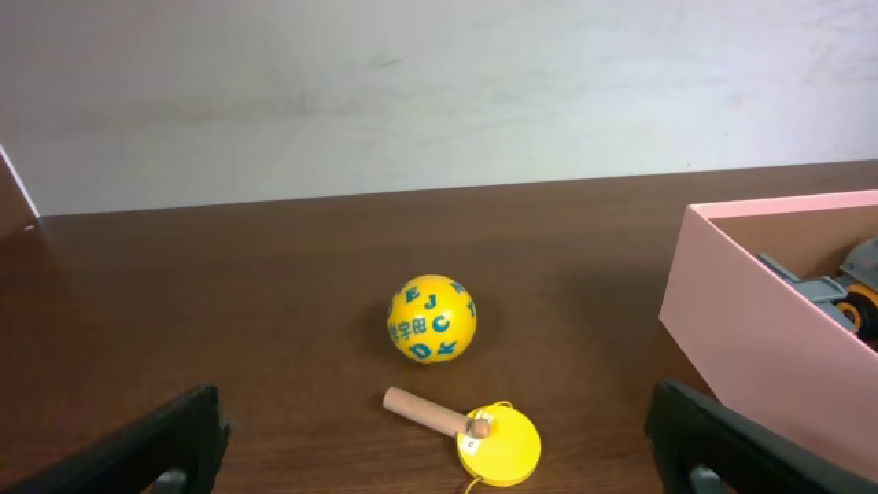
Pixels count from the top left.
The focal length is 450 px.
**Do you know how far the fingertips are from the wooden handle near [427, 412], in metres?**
about 0.199m

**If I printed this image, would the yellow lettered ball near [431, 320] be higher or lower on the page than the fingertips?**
higher

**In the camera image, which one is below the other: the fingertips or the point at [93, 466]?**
the point at [93, 466]

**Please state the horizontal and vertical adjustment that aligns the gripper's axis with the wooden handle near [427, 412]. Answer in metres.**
left 0.007m / down 0.145m

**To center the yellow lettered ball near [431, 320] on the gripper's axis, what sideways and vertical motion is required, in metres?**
left 0.005m / down 0.104m

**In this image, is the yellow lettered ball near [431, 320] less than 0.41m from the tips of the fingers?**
yes

